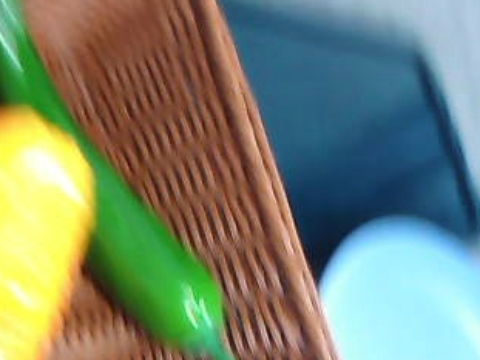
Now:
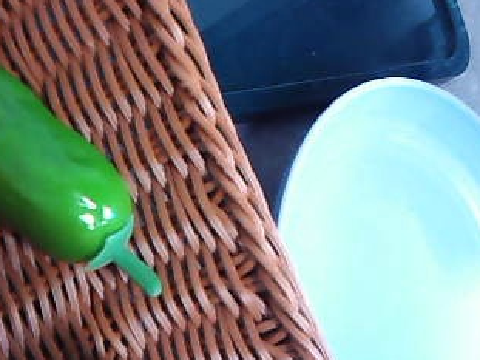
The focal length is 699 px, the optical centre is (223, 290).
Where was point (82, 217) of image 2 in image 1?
[189, 311]
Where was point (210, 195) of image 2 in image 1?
[284, 308]
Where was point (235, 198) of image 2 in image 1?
[304, 315]
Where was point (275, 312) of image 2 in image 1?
out of view
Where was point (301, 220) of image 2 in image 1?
[343, 347]
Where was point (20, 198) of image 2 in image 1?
[145, 293]
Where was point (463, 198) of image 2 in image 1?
out of view
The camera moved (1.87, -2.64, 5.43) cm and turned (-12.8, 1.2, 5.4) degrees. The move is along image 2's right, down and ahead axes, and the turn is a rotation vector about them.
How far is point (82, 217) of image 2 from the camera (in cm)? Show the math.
Same point in image 1: (189, 311)
Lens distortion: small
With the camera's turn undone = (189, 311) rotated by (12.8, -1.2, -5.4) degrees = (168, 157)
Shift in x = 168 − 82 = 86 px
Pixels from centre = 168 − 223 = -55 px
Depth = (focal length × move right − pixels from centre × move ahead) / shift = (699 × 1.87 − (-55) × 5.43) / 86 = (1307.13 − (-298.65)) / 86 = 1605.78 / 86 = 18.7 cm
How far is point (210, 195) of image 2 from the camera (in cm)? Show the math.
Same point in image 1: (284, 308)
Lens distortion: small
With the camera's turn undone = (284, 308) rotated by (12.8, -1.2, -5.4) degrees = (264, 145)
Shift in x = 264 − 210 = 54 px
Pixels from centre = 264 − 223 = 41 px
Depth = (focal length × move right − pixels from centre × move ahead) / shift = (699 × 1.87 − 41 × 5.43) / 54 = (1307.13 − 222.63) / 54 = 1084.5 / 54 = 20.1 cm
